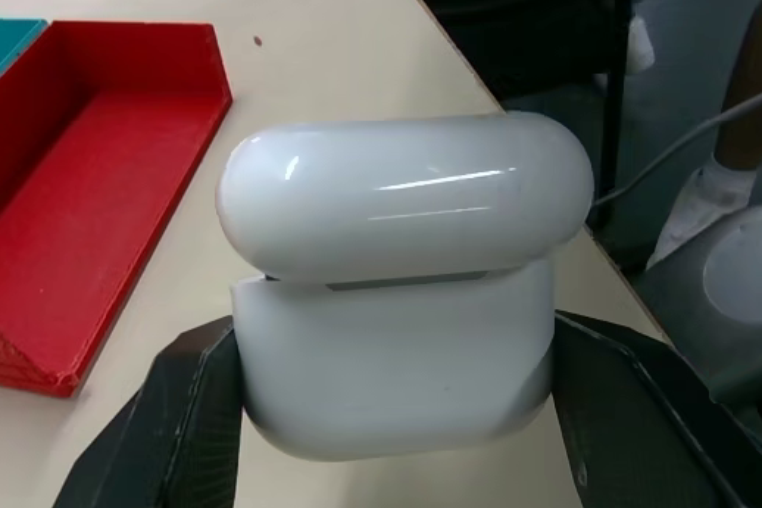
(1) Set the gripper width for the white case: how wide is it?
a: 0.14 meters
b: 0.08 meters
c: 0.05 meters
d: 0.03 meters
Solution: c
(2) Compute the depth of the white case in camera coordinates.
a: 0.03 meters
b: 0.15 meters
c: 0.05 meters
d: 0.09 meters
Solution: d
